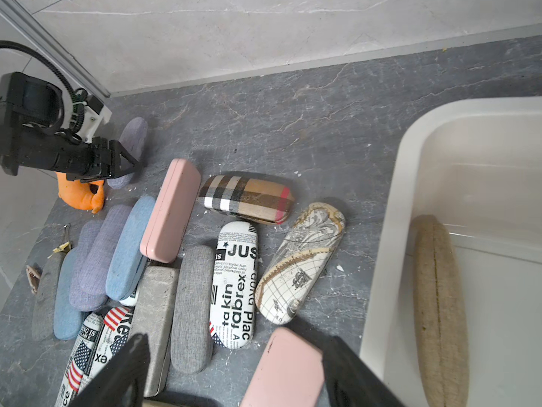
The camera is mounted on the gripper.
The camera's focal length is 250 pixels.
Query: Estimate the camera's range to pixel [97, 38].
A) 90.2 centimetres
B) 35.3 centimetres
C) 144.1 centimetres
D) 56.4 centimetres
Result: D
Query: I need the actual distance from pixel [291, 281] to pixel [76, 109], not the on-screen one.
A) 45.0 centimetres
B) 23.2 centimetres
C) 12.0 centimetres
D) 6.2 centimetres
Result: A
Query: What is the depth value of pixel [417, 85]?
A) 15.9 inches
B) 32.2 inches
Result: A
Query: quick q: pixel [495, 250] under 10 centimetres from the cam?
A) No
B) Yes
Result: A
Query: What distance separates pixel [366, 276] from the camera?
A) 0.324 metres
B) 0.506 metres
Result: A
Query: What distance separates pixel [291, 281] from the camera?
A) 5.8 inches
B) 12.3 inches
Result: B
